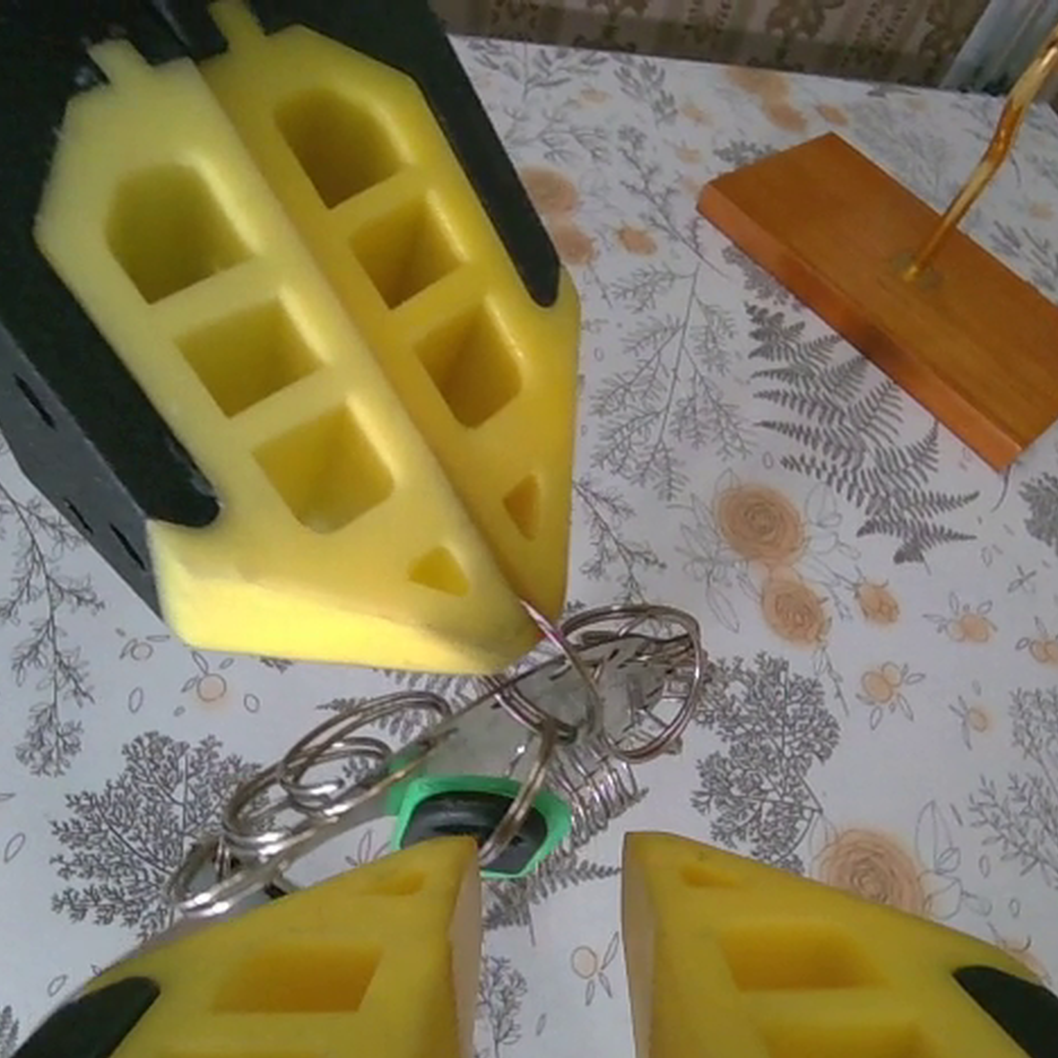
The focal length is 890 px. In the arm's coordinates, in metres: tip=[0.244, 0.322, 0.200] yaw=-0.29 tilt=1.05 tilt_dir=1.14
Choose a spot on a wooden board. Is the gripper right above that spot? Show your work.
Wooden board: at (980, 349)
Spot straight below the gripper: (386, 1041)
Offset right in the image: about 0.268 m
Offset up in the image: about 0.305 m
Image right, in the arm's axes = (cos(yaw), sin(yaw)) = (cos(-0.29), sin(-0.29)) = (0.958, -0.286)
Image up, in the arm's axes = (-sin(yaw), cos(yaw)) = (0.286, 0.958)
Move = offset right * image right + offset up * image up = 0.268 * (0.958, -0.286) + 0.305 * (0.286, 0.958) = (0.344, 0.216) m
Goal = tip + move = (0.244, 0.322) + (0.344, 0.216) = (0.588, 0.538) m
Length of the move = sqrt(0.344^2 + 0.216^2) = 0.406 m
Lined up (within 0.02 m)? 0.406 >= 0.02, so no
